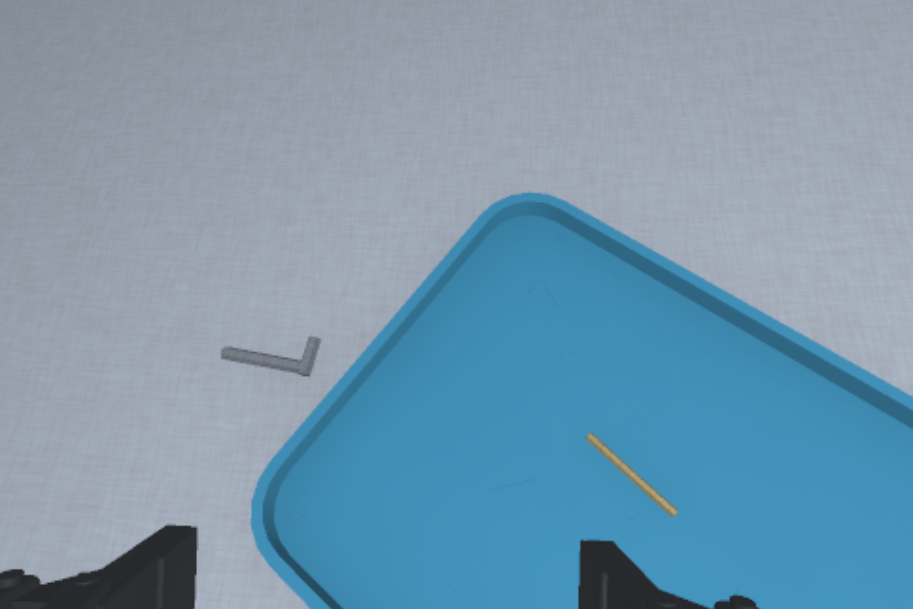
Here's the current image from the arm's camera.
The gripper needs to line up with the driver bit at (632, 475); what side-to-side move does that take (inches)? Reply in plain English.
The left/right gap between the gripper fingers and the driver bit at (632, 475) measures 3 inches right.
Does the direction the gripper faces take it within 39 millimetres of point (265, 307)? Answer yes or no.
No.
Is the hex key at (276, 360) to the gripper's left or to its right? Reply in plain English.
Relative to the gripper, the hex key at (276, 360) is on the left.
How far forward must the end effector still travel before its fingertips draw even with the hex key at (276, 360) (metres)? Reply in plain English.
The along-axis distance from the fingertips to the hex key at (276, 360) works out to 0.10 metres.
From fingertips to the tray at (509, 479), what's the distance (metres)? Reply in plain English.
The separation between the fingertips and the tray at (509, 479) measures 0.08 metres.
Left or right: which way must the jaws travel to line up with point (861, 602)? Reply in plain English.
The lateral correction needed for point (861, 602) is to the right.
